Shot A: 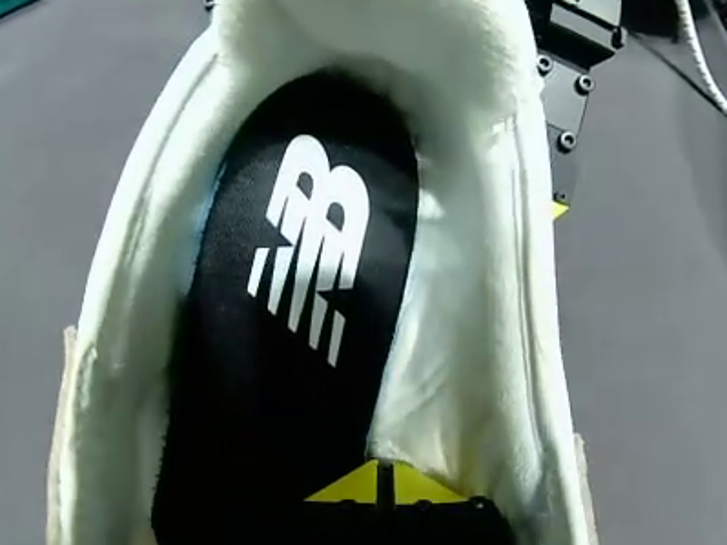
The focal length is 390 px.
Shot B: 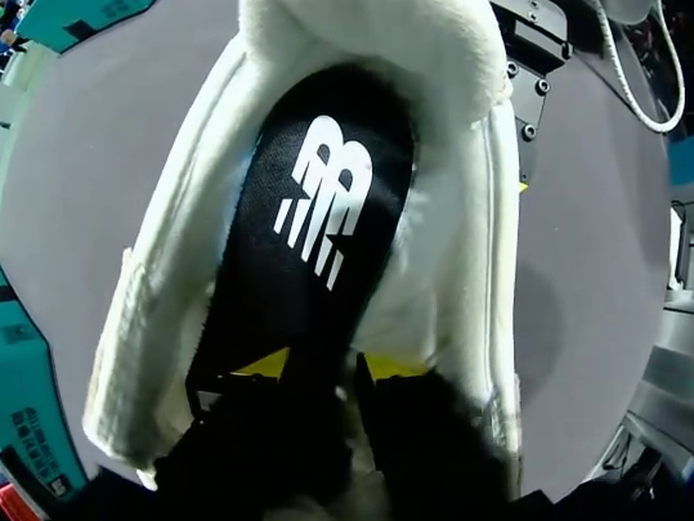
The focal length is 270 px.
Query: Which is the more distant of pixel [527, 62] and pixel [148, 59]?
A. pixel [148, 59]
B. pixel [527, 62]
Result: A
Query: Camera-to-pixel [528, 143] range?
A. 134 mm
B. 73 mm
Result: B
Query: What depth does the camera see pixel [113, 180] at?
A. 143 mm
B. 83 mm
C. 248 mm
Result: A
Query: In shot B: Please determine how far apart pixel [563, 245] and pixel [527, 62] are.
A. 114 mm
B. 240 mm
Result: A
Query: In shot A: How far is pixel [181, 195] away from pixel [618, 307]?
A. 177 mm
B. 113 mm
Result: A
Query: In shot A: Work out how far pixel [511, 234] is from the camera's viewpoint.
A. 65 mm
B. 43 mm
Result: A
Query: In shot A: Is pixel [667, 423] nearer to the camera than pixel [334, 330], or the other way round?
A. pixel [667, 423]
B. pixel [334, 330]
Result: B
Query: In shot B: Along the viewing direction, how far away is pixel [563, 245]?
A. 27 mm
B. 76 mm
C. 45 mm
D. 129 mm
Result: D
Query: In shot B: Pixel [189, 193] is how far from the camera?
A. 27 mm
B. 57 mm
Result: B
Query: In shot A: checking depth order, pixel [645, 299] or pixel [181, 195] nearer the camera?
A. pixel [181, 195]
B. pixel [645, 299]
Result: A
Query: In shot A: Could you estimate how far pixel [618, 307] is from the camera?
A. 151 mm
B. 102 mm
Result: A
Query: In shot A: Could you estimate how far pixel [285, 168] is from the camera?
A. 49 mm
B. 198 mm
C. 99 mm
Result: C
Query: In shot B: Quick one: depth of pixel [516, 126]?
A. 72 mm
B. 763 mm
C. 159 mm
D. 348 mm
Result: A
